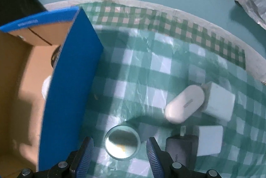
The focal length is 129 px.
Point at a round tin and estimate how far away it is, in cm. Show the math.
Pixel: (121, 142)
Opposite edges: (104, 146), (140, 139)
Span in pixels = √((140 − 104)² + (146 − 139)²) = 37 px
True span ≈ 4.3 cm
Depth = focal length × true span / span in pixels = 129 × 4.3 / 37 = 15.0 cm
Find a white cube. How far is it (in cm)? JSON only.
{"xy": [210, 141], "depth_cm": 16.3}
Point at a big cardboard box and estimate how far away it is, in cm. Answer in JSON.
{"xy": [70, 89], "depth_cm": 15.2}
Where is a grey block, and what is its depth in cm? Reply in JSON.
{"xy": [182, 150], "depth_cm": 15.0}
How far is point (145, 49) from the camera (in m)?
0.21
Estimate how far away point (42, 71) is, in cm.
23.5
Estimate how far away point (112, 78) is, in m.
0.22
